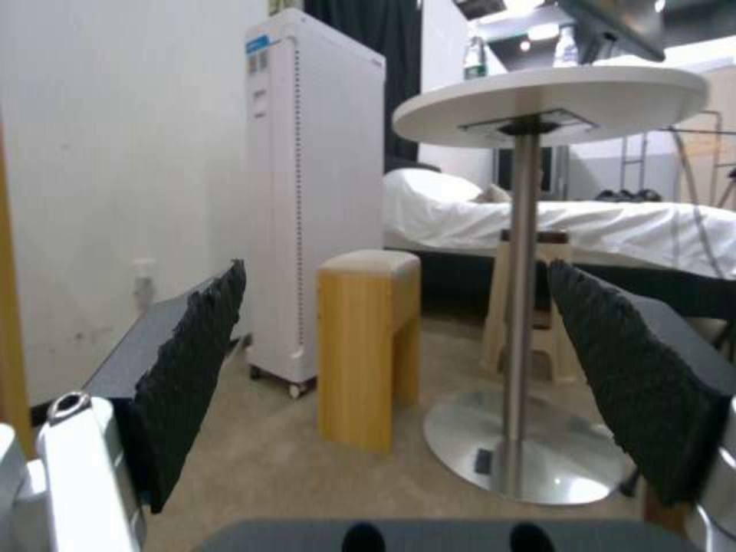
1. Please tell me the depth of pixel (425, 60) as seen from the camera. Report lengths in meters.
around 3.249 meters
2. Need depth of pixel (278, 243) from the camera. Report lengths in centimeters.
around 136.9 centimeters
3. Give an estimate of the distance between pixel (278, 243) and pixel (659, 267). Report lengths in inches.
around 64.3 inches
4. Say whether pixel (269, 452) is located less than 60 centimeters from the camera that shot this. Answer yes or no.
no
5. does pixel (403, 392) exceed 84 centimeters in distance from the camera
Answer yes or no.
yes
